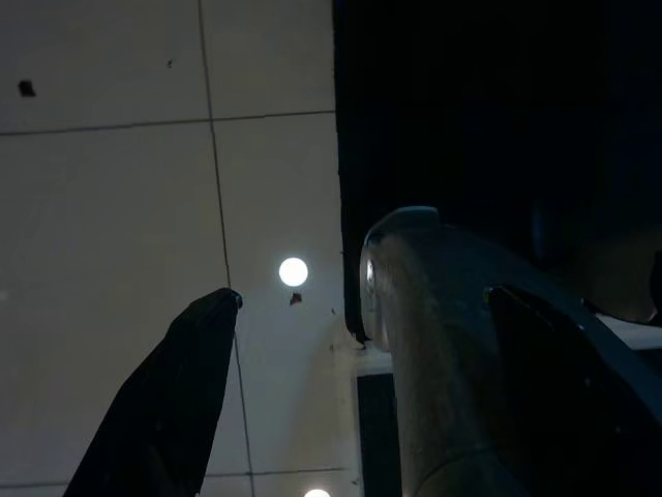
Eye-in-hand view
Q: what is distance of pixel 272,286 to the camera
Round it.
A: around 74 cm
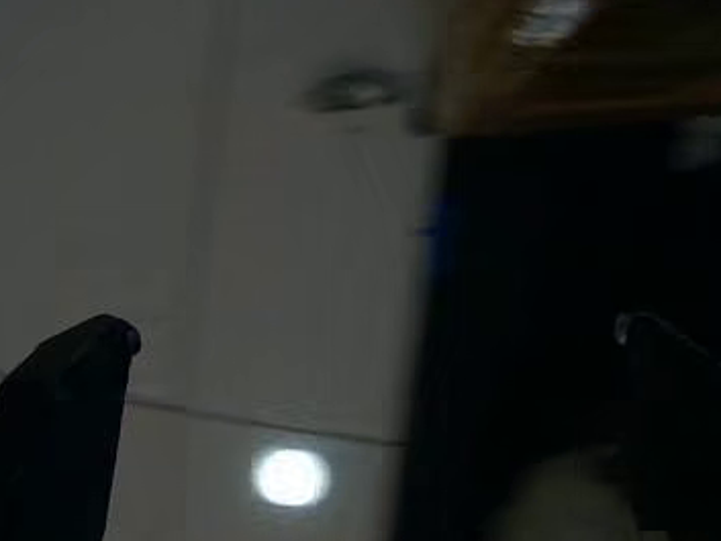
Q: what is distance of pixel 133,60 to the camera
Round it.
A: around 79 cm
